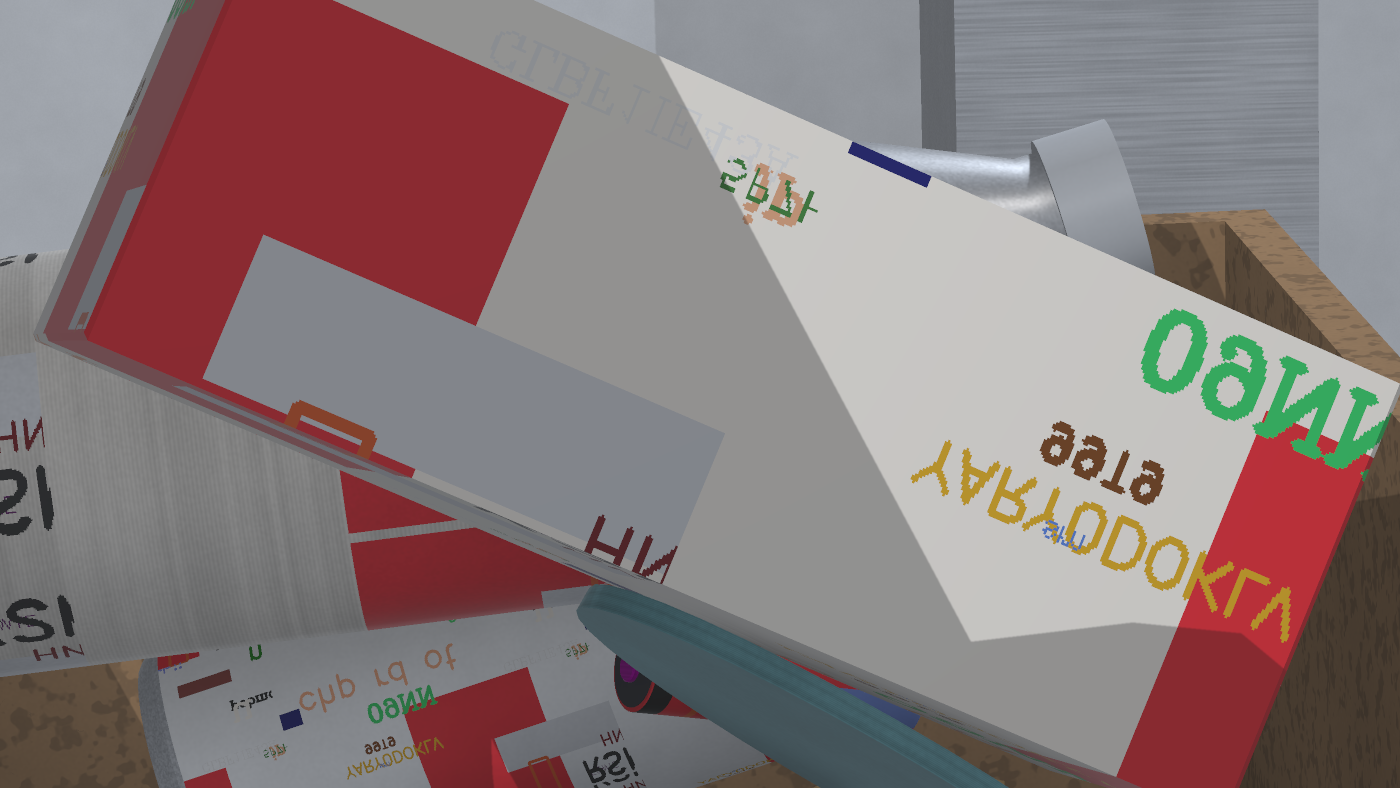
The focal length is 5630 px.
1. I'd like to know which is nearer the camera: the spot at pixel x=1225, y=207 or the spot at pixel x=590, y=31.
spot at pixel x=590, y=31
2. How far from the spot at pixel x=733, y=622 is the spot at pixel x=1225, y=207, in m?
1.626
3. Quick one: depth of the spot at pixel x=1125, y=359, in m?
0.755
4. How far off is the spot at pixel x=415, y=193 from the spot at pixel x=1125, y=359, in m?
0.098
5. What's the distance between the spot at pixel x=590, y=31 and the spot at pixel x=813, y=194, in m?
0.037
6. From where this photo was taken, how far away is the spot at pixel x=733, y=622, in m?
0.777
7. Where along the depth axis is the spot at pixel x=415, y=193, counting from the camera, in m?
0.737
